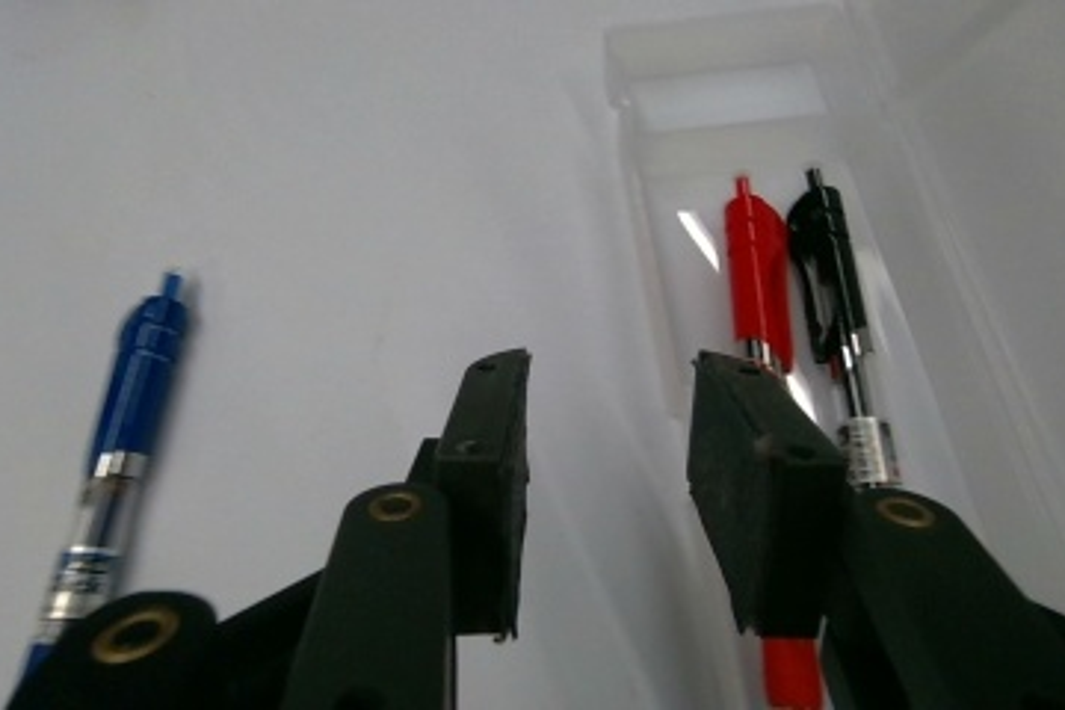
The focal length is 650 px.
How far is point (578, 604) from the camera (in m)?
0.15
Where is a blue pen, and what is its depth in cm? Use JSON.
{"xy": [84, 584], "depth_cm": 14.5}
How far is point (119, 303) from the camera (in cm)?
18.5
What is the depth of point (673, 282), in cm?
17.8
